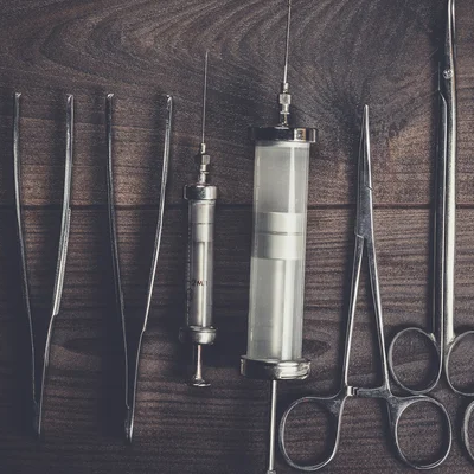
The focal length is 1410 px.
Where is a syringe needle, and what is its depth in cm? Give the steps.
Location: (204, 100)
Edges: (202, 152), (207, 50)
Apparent size = sqrt((207 - 202)^2 + (152 - 50)^2) = 102 px
True size: about 4.6 cm
Depth = focal length * true size / apparent size = 1410 * 4.6 / 102 = 63.6 cm
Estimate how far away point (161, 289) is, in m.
0.635
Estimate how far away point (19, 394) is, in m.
0.637
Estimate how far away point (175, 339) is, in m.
0.634
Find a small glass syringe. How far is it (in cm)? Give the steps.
Location: (199, 254)
Edges: (197, 384), (206, 52)
Apparent size = sqrt((206 - 197)^2 + (384 - 52)^2) = 332 px
True size: about 14.5 cm
Depth = focal length * true size / apparent size = 1410 * 14.5 / 332 = 61.6 cm
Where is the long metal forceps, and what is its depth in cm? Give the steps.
Location: (117, 267)
Edges: (113, 96), (129, 440)
Apparent size = sqrt((129 - 113)^2 + (440 - 96)^2) = 344 px
True size: about 15.4 cm
Depth = focal length * true size / apparent size = 1410 * 15.4 / 344 = 63.1 cm
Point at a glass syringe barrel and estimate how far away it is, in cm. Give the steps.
Location: (277, 256)
Edges: (273, 377), (282, 130)
Apparent size = sqrt((282 - 273)^2 + (377 - 130)^2) = 247 px
True size: about 10.6 cm
Depth = focal length * true size / apparent size = 1410 * 10.6 / 247 = 60.5 cm
